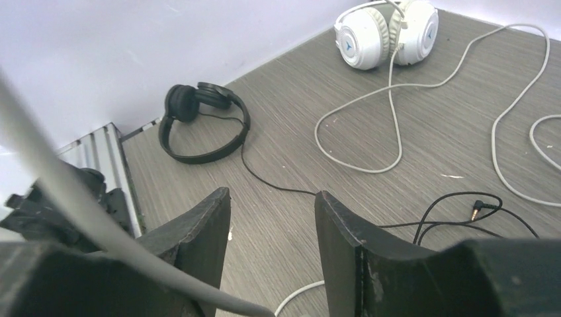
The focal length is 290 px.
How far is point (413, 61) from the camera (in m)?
0.487
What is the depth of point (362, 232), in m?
0.089
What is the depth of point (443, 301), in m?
0.041
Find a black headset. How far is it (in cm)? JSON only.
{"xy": [186, 97], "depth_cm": 51.3}
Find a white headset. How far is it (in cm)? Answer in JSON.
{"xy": [378, 29], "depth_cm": 45.5}
